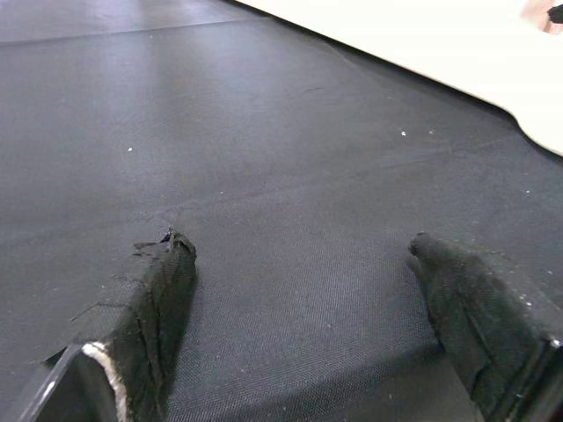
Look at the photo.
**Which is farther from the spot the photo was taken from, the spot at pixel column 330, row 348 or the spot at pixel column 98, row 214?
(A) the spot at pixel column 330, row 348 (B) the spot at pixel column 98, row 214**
B

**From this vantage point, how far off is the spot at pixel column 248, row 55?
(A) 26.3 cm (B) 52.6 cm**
A

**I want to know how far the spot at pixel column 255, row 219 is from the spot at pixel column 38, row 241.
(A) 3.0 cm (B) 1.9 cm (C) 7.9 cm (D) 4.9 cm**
C

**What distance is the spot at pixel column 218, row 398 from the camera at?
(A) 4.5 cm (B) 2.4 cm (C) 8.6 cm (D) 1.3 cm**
C

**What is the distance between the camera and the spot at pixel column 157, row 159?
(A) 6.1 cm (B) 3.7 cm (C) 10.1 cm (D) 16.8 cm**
D

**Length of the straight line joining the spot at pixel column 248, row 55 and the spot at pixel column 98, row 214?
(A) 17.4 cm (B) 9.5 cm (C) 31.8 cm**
A

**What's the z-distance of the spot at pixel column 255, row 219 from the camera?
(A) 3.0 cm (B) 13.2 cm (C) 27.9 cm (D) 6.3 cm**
B

